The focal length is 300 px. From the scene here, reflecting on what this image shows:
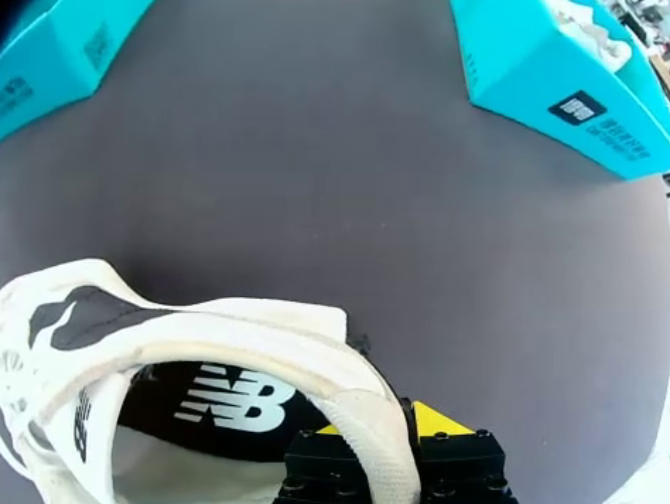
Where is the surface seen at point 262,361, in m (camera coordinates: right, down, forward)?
(-0.021, 0.030, 0.078)

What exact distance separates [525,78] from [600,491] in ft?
2.22

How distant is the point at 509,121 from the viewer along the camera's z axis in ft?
0.91

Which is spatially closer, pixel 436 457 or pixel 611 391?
pixel 436 457

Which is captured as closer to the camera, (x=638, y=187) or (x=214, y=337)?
(x=214, y=337)

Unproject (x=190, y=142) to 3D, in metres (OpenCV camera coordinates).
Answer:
(-0.125, -0.094, 0.219)

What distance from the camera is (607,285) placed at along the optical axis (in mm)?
279

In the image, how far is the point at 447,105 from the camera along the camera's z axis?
26.4 cm

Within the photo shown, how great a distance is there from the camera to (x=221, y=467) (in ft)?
0.36

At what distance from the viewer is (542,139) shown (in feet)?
0.94

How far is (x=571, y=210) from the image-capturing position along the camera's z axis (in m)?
0.28

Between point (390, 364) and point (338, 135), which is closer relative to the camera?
point (390, 364)

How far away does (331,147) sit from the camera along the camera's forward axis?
23.7cm

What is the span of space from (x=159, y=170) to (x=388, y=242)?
20.3cm

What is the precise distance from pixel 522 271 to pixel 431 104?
19.2 cm

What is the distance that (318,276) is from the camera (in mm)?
221

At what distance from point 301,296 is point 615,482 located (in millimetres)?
695
